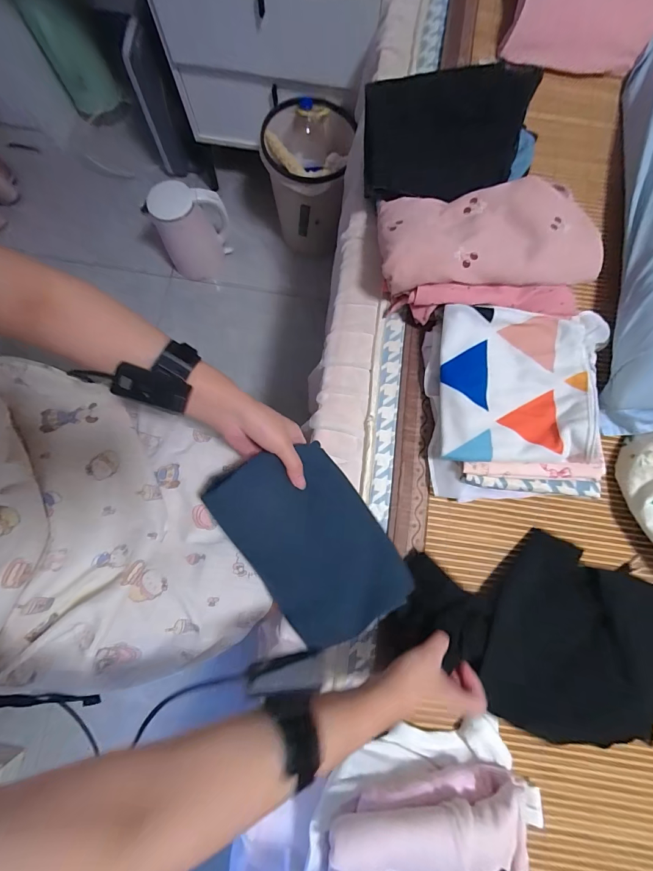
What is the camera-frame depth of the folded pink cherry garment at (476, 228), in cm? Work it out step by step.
Opposite edges: (378, 243), (597, 228)
Physical size across the view ≈ 30.3 cm
Size in pixels = sqrt((597 - 378)^2 + (243 - 228)^2) = 220 px
Focal length ≈ 370 px
Distance = focal length * physical size / size in pixels = 370 * 30.3 / 220 = 51.0 cm
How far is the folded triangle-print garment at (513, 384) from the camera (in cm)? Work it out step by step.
Opposite edges: (439, 387), (596, 387)
Physical size across the view ≈ 20.7 cm
Size in pixels = 596 - 439 = 157 px
Distance = focal length * physical size / size in pixels = 370 * 20.7 / 157 = 48.8 cm
